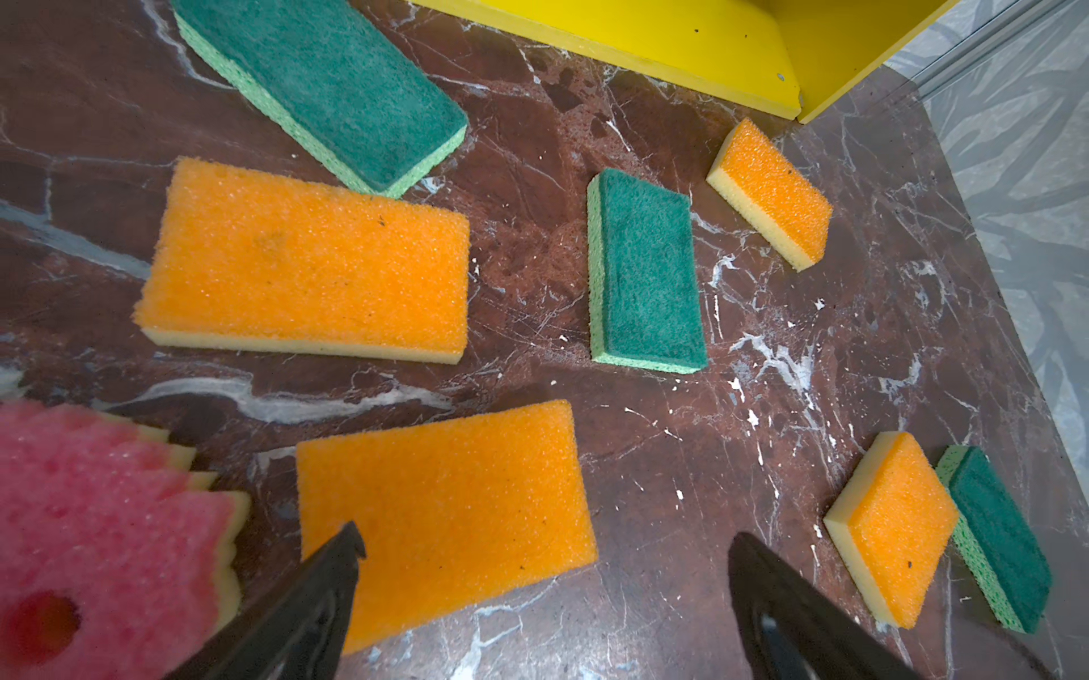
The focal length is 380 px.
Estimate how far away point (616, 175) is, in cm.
24.3
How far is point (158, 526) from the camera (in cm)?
10.9
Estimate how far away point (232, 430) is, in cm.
15.2
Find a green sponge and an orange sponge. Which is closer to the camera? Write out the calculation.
Green sponge: at (644, 296), depth ≈ 22.9 cm
Orange sponge: at (292, 265), depth ≈ 16.0 cm
Depths: 16.0 < 22.9
Answer: orange sponge
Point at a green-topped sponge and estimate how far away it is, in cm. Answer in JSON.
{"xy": [992, 534], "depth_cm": 30.5}
